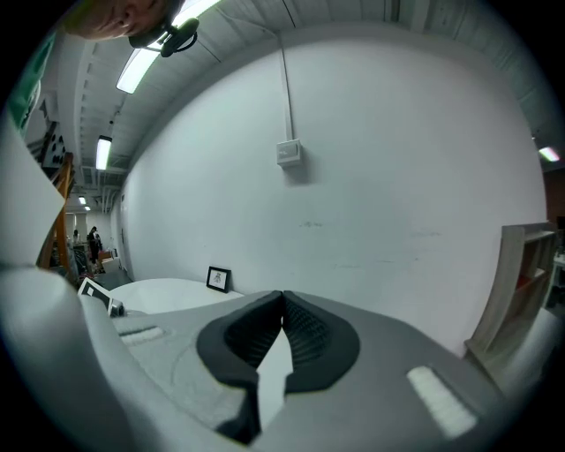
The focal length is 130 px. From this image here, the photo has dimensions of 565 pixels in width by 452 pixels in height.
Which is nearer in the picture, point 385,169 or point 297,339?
point 297,339

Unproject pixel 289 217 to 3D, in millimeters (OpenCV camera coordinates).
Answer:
(21, -28, 498)

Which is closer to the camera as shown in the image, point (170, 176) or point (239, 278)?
point (239, 278)

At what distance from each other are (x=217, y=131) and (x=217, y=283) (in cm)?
84.3

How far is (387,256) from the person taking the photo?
0.38 m

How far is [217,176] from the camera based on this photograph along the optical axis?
2.049 ft

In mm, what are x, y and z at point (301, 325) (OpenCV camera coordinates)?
(12, 68, 78)

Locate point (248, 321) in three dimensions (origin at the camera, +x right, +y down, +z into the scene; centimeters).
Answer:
(-2.2, 6.1, 7.2)

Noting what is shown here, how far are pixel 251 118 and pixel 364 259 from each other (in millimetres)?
789

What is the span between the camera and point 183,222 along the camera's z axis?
0.75 metres

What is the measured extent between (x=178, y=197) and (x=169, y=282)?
0.56 m

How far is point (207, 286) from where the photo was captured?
628 millimetres

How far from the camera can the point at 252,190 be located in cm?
55.0

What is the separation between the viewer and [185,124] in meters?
0.76

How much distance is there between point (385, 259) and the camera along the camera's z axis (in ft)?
1.25

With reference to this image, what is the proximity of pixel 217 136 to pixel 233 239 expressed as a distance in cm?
58.6

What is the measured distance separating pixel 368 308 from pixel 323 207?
41.5 cm

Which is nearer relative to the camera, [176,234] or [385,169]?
[385,169]

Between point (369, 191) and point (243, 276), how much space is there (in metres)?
0.62

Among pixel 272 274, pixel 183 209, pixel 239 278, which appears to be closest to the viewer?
pixel 272 274

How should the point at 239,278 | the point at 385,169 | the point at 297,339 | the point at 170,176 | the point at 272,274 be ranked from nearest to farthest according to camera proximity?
the point at 297,339, the point at 385,169, the point at 272,274, the point at 239,278, the point at 170,176

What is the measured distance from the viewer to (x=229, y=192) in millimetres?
598

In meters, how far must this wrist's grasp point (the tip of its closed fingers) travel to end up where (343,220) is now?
0.39

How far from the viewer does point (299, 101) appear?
1.505 feet

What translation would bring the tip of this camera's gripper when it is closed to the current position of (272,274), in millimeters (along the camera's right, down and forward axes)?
(-39, 150, 422)

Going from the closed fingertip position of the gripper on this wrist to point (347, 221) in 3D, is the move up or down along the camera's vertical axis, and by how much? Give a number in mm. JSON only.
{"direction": "up", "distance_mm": 66}

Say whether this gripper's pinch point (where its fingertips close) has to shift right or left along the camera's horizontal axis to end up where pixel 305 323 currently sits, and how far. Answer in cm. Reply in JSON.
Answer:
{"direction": "right", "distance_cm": 2.1}
